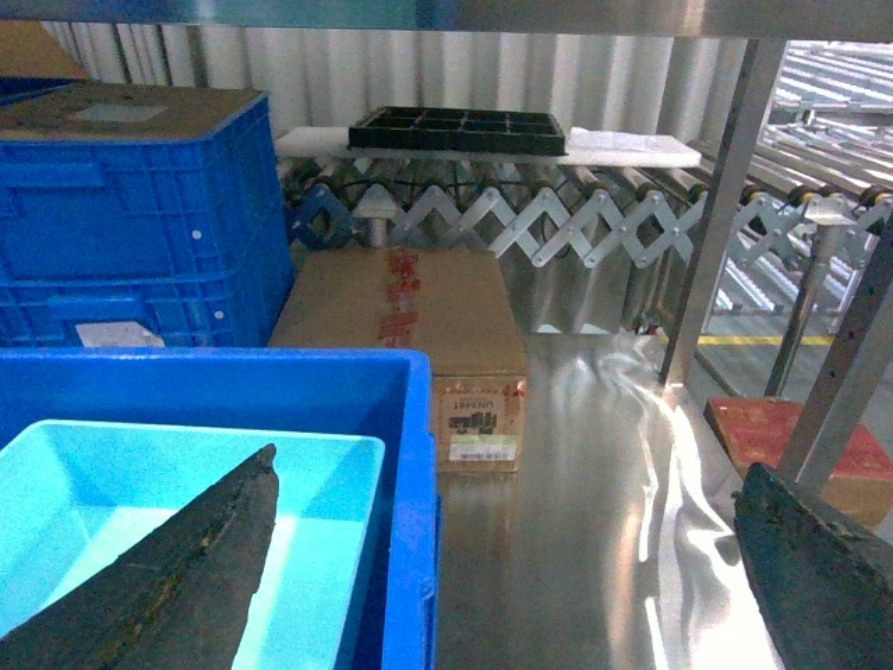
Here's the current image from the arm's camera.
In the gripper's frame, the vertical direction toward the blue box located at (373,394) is down.
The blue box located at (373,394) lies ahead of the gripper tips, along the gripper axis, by 336 millimeters.
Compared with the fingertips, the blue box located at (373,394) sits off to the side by 86 millimeters to the left.
